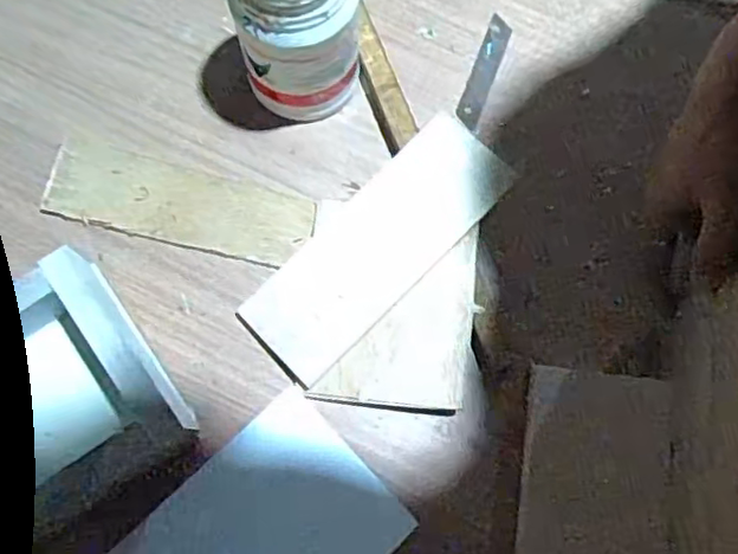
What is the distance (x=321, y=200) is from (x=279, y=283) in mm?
64

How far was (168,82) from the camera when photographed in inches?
20.18

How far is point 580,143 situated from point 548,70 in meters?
0.06

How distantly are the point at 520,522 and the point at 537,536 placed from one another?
0.50 inches

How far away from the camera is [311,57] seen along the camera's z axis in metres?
0.43

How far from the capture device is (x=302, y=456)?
0.43 m

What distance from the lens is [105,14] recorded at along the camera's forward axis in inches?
20.81

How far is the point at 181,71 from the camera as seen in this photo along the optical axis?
514 mm

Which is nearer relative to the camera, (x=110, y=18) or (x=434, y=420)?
(x=434, y=420)

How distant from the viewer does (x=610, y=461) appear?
46.0 centimetres

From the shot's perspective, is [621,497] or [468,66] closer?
[621,497]

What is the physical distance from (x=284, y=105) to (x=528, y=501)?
0.31 m

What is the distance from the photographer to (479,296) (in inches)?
18.48

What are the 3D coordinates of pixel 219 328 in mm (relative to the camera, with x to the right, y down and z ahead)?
(-100, 34, 476)

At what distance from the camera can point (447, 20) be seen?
53.8 centimetres

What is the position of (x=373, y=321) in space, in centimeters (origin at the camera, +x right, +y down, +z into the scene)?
(0.3, 2.9, 46.6)

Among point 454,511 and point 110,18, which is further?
point 110,18

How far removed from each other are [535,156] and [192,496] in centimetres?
31.9

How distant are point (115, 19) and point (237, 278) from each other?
0.22 m

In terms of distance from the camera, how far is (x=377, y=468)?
1.517ft

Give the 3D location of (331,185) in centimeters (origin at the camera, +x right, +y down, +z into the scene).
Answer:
(-2.6, -6.4, 50.2)
